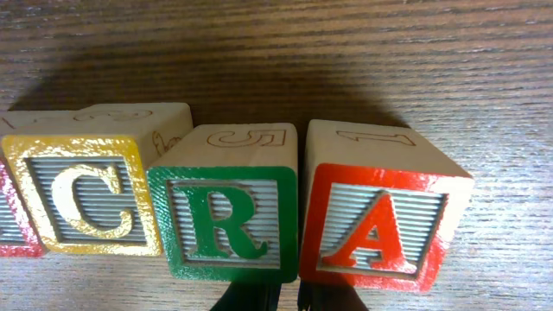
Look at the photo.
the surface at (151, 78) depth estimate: 8 cm
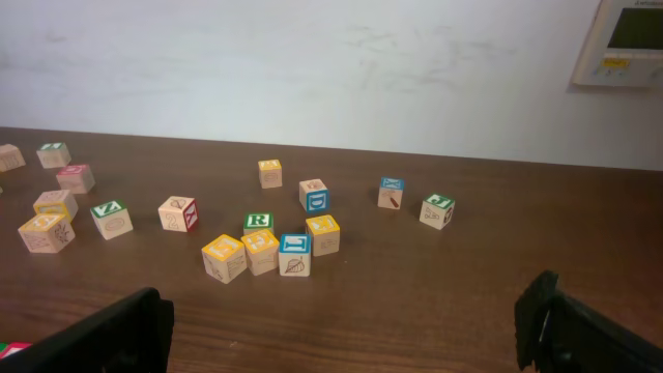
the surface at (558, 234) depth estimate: 41 cm
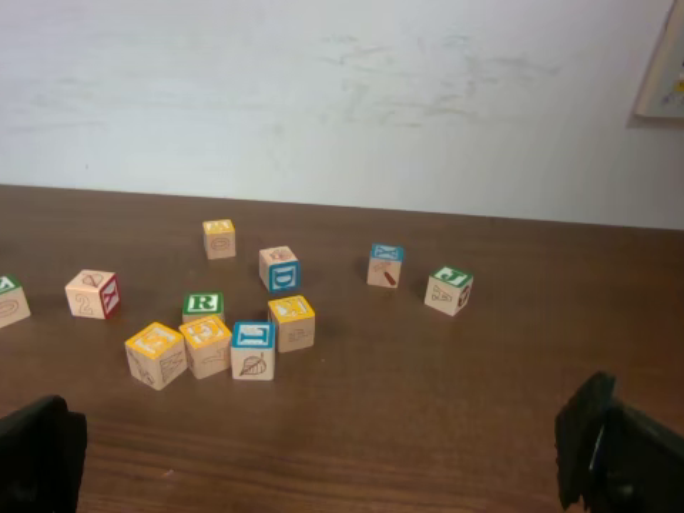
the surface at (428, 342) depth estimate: 39 cm
